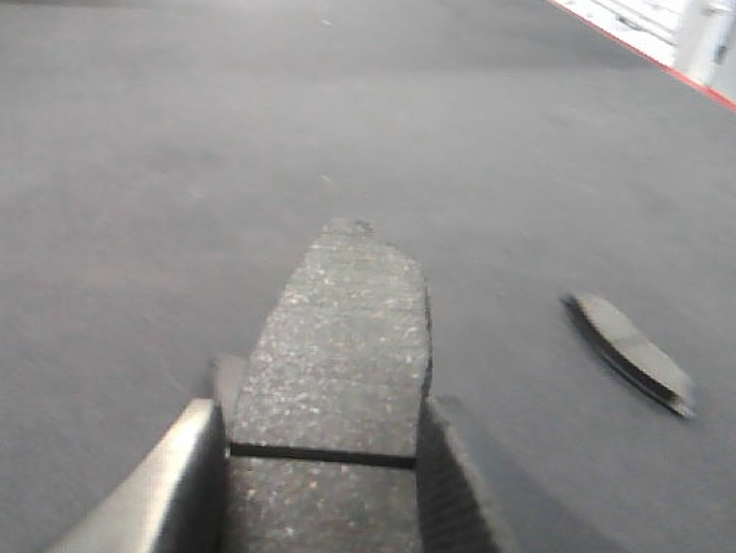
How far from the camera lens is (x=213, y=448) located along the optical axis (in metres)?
0.108

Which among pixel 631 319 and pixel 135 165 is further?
pixel 135 165

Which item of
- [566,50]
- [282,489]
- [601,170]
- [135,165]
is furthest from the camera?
[566,50]

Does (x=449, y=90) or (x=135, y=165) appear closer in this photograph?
(x=135, y=165)

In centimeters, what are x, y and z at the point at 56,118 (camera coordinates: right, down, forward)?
(-28.3, -14.4, 64.2)

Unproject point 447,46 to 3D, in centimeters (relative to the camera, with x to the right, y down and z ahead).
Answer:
(10.8, -31.5, 99.6)

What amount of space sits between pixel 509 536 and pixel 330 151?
62.5cm

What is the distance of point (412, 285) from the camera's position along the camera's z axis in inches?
5.79

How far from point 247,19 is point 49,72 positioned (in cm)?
30.7

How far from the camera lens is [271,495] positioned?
11.3 cm

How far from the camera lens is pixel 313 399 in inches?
5.03

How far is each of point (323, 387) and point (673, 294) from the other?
1.752 ft

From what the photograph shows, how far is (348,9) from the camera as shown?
1047mm

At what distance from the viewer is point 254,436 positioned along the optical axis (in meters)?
0.120

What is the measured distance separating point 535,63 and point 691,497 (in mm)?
707

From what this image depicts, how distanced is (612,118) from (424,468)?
0.851 meters

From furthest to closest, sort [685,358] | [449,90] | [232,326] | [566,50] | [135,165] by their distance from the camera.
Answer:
[566,50]
[449,90]
[135,165]
[685,358]
[232,326]

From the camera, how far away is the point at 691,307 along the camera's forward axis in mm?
591

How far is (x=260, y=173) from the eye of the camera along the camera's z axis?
2.066ft

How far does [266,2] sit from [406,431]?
39.07 inches

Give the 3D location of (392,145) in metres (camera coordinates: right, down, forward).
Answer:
(0.024, -0.130, 0.723)

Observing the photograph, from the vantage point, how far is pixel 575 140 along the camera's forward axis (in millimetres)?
817

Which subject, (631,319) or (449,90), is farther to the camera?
(449,90)
